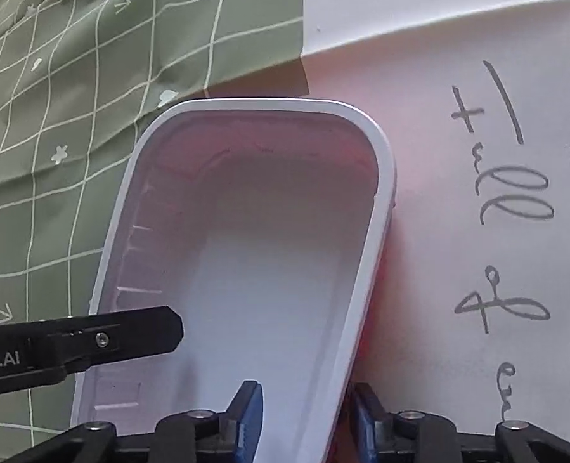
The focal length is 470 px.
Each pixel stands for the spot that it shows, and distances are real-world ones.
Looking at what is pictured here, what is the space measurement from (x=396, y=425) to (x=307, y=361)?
8.2 cm

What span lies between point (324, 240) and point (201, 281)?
0.06 meters

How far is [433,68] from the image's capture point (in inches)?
6.95

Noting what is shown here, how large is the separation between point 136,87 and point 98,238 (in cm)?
9.0

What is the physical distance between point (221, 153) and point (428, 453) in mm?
161

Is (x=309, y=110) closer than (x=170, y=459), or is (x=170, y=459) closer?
(x=170, y=459)

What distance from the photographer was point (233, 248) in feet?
0.66

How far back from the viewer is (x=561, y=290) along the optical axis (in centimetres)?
13.9

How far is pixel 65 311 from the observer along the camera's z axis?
24.5 centimetres

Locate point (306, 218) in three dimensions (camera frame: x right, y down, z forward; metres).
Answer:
(0.009, -0.005, 0.189)

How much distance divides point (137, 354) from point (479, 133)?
151mm

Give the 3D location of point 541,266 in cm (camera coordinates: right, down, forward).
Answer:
(8.7, 1.0, 14.3)

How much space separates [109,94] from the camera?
0.27m

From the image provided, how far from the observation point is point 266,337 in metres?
0.19

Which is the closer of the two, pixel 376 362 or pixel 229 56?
pixel 376 362

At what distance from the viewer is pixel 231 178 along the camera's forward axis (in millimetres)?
209

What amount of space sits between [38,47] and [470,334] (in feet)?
1.23

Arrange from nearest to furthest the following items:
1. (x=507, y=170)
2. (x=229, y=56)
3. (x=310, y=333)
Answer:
(x=507, y=170) → (x=310, y=333) → (x=229, y=56)

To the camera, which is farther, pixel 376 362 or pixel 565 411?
pixel 376 362

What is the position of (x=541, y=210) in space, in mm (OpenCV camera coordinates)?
(89, -9, 147)

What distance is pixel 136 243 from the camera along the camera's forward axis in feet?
0.65

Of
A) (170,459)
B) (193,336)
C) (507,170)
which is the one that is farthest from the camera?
(193,336)

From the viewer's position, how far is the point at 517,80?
15.9cm
